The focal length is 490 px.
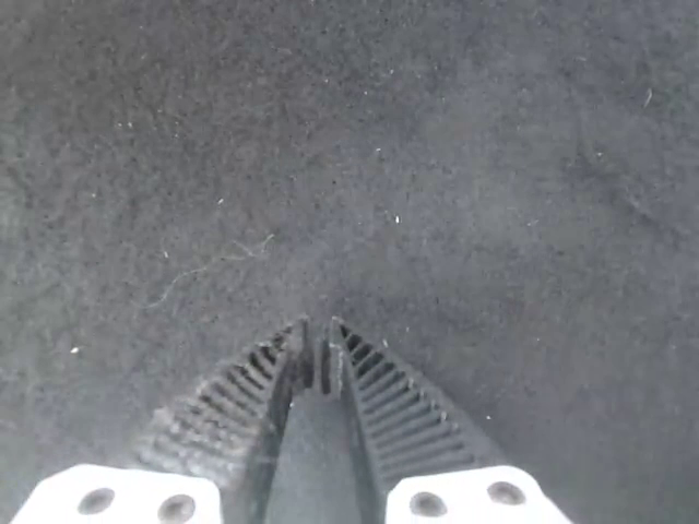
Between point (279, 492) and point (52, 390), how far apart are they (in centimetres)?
6.7

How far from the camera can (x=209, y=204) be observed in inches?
5.47

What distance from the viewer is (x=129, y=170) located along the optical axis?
0.140 metres

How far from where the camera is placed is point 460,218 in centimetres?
13.8

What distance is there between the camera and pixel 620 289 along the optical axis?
0.445 feet

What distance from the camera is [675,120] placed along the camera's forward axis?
13.8 centimetres

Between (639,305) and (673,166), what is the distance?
0.040 meters

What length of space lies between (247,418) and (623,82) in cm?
13.2

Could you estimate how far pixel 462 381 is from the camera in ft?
0.443

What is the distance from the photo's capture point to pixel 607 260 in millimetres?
136

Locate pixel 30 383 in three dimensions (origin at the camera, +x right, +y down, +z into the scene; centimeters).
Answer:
(-8.6, 3.5, 13.6)

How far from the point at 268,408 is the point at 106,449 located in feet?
0.223

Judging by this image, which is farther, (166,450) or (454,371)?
(454,371)

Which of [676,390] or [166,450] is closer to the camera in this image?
[166,450]

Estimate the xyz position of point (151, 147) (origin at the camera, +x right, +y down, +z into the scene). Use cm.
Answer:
(-5.4, -3.0, 14.0)

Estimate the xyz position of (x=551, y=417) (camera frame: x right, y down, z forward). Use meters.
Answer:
(0.056, 0.044, 0.134)

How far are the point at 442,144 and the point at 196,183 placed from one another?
7.0 centimetres

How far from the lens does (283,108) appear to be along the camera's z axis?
0.460ft

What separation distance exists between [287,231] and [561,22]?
9.7cm

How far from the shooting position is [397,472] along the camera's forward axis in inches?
3.25
